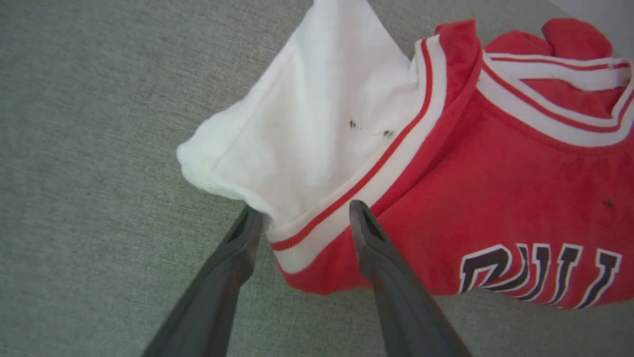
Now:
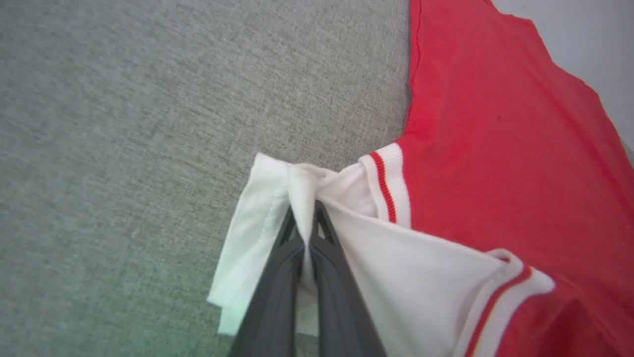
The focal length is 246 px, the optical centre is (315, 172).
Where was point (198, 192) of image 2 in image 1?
[189, 135]
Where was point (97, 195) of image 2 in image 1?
[117, 143]
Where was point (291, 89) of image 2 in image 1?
[254, 47]
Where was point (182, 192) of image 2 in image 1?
[177, 136]
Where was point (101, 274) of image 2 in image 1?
[127, 198]
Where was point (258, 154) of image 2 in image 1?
[232, 102]
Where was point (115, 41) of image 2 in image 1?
[112, 30]
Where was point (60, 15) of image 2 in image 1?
[70, 18]
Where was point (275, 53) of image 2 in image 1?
[238, 19]
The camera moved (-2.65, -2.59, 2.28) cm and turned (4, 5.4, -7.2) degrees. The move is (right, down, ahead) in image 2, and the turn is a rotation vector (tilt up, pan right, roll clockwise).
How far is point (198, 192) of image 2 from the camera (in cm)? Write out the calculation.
In image 1: (189, 135)
Lens distortion: small
With the camera's turn undone = (189, 135) rotated by (-4, -5.4, 7.2) degrees = (165, 133)
Disparity in y = 133 - 192 = -59 px
Pixels from centre = 133 - 172 = -39 px
Depth = (focal length × move down - pixels from centre × move ahead) / disparity = (246 × (-2.59) - (-39) × 2.28) / (-59) = (-637.14 - (-88.92)) / (-59) = -548.22 / (-59) = 9.3 cm
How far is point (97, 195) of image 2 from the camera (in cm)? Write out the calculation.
In image 1: (117, 143)
Lens distortion: too large to triangulate
Depth by eye ≈ 8.1 cm
